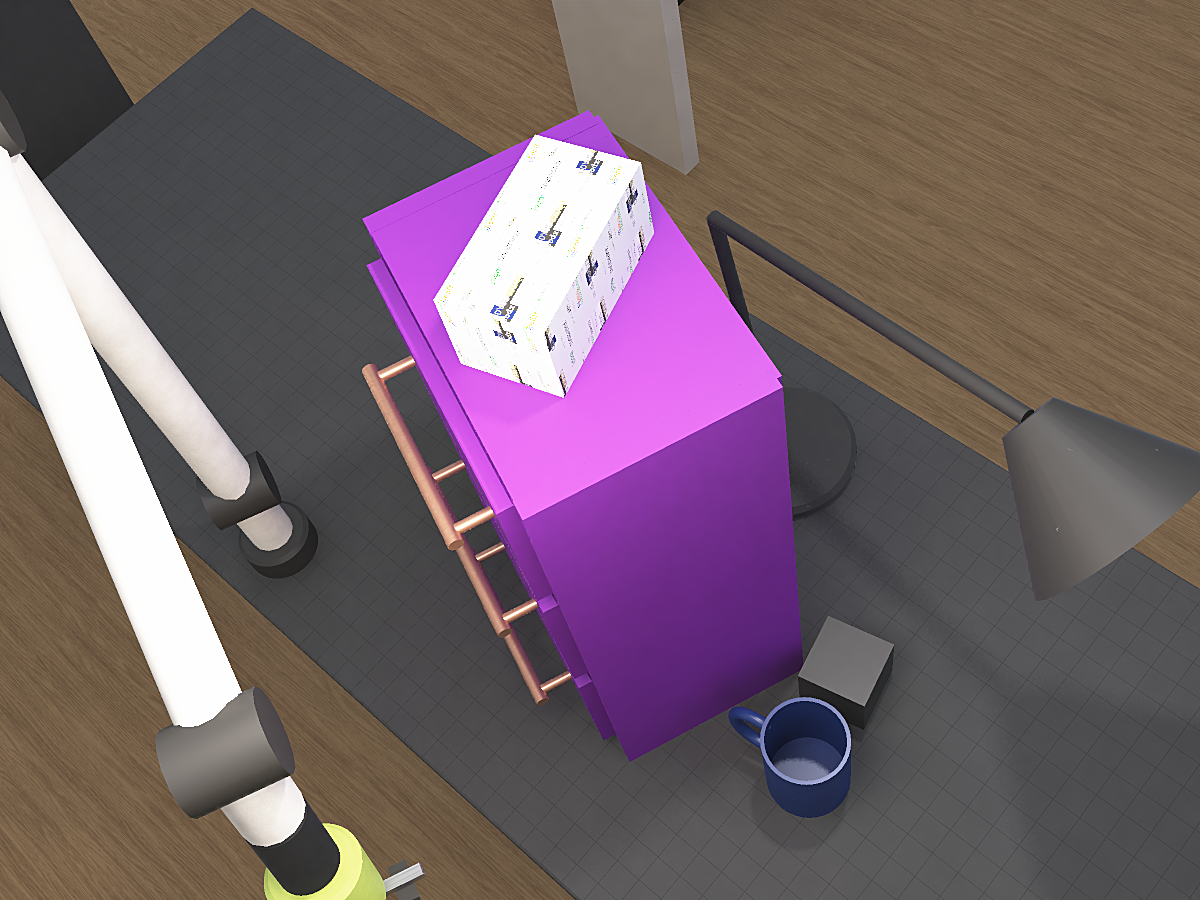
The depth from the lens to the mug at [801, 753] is 45.4 inches.
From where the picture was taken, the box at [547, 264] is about 31.1 inches away.
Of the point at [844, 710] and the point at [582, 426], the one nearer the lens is the point at [582, 426].
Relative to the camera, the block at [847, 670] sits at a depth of 44.4 inches.
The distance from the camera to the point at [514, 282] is 31.0 inches.
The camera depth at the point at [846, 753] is 41.6 inches.
